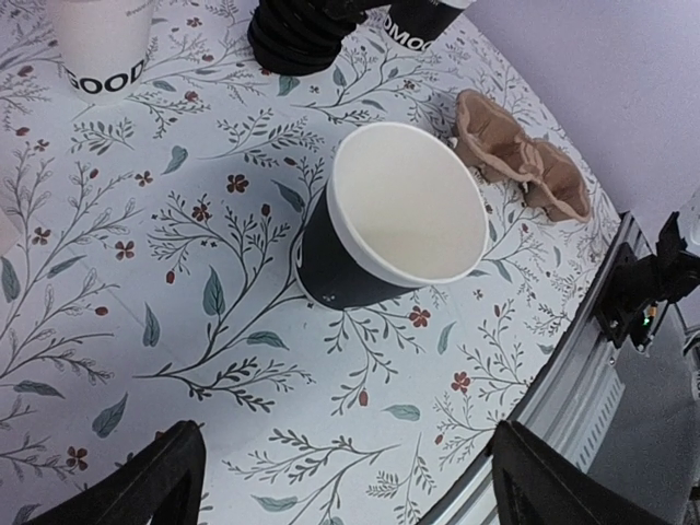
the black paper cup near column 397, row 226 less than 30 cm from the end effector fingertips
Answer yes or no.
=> Yes
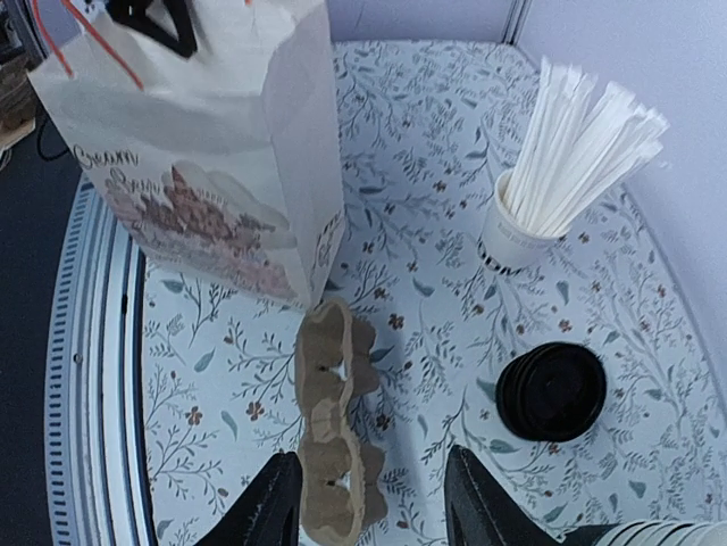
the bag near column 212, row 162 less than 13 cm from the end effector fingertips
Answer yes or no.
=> No
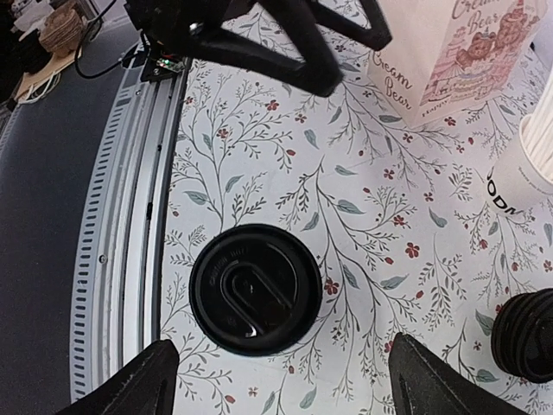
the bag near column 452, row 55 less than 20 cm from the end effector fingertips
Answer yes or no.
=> No
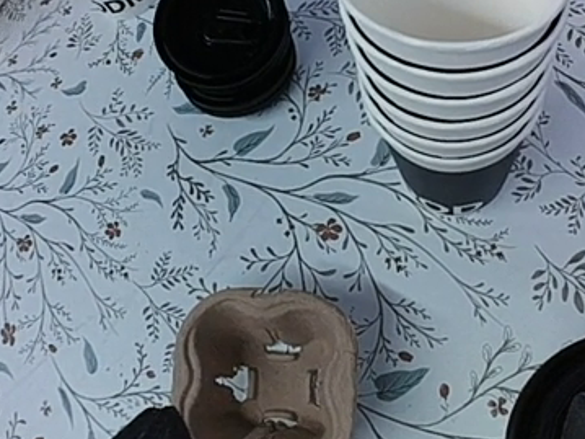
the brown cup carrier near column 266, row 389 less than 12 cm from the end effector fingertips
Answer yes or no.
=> No
